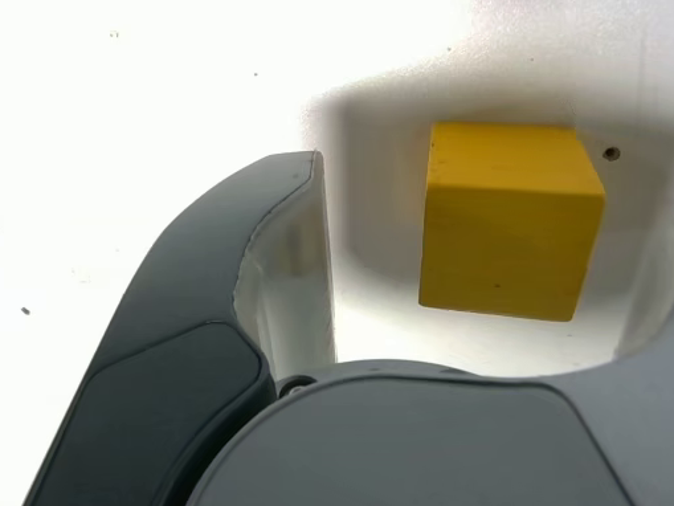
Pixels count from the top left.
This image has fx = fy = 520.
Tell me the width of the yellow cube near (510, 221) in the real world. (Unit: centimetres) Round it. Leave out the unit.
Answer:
4
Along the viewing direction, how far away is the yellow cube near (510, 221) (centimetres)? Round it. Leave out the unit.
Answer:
12
